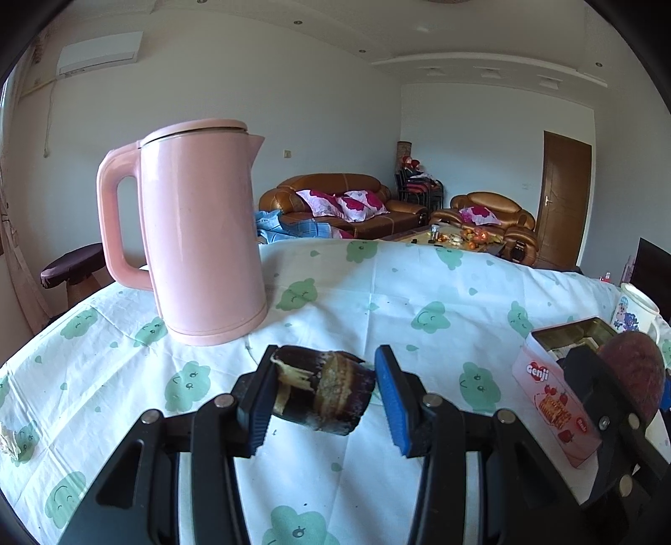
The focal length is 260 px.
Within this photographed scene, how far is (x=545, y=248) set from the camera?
2959mm

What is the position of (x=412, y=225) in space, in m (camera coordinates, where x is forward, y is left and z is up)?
(3.059, -1.062, 0.779)

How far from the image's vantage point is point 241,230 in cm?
25.2

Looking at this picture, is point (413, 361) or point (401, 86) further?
point (401, 86)

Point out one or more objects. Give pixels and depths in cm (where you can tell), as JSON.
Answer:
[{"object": "table", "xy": [376, 293], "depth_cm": 33.6}, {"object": "root", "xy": [633, 369]}, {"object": "tall pink kettle", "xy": [202, 235], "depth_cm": 22.2}, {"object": "short dark purple chunk", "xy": [327, 394], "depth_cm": 9.8}]

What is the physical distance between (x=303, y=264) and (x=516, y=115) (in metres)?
4.580

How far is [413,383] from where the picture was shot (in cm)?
8.9

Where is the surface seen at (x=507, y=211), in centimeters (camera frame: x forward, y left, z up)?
(293.5, -260.3, 108.8)

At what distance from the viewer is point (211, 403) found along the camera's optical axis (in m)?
0.073

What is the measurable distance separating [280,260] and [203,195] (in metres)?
0.180

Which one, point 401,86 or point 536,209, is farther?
point 401,86

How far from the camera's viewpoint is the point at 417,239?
1811mm

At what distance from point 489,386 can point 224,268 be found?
289 mm

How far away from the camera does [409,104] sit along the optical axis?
366.7 cm

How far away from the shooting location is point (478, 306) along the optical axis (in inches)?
12.41

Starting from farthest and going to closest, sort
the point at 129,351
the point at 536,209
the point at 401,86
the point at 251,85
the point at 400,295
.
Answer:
the point at 401,86 > the point at 536,209 > the point at 251,85 > the point at 400,295 > the point at 129,351

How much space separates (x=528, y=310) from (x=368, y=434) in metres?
0.310

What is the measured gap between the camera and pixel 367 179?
10.940ft
